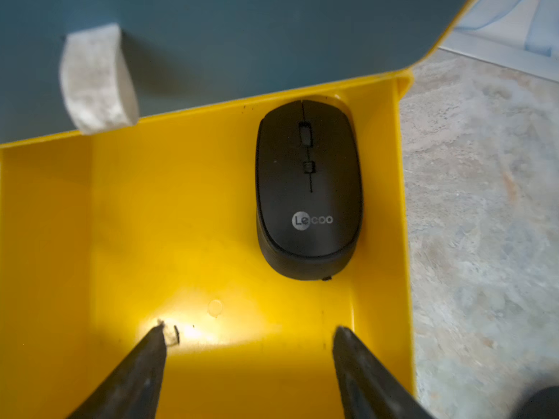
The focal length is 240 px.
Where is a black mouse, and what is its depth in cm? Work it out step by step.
Pixel: (309, 200)
Edges: (256, 191), (361, 188)
Size in pixels = √((361 - 256)² + (191 - 188)²) = 105 px
True size ≈ 6.0 cm
Depth = focal length · true size / size in pixels = 240 · 6.0 / 105 = 13.7 cm
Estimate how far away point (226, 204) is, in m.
0.174
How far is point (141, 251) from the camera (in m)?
0.175
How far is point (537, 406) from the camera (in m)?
0.184
